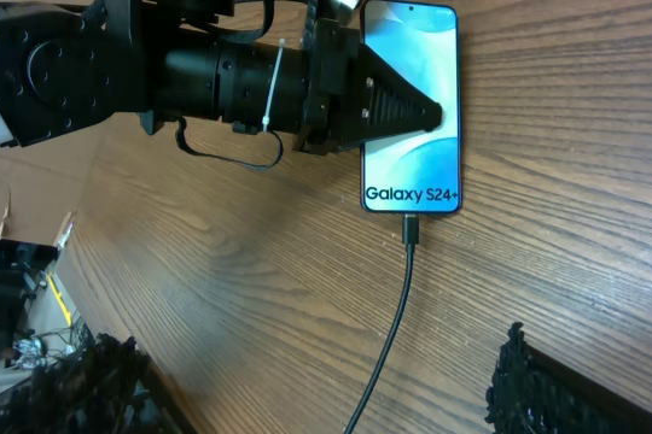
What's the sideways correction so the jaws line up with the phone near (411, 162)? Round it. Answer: 7 centimeters to the right
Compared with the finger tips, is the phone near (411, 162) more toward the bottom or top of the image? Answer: top
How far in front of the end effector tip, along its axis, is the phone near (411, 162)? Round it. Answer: 21 centimeters
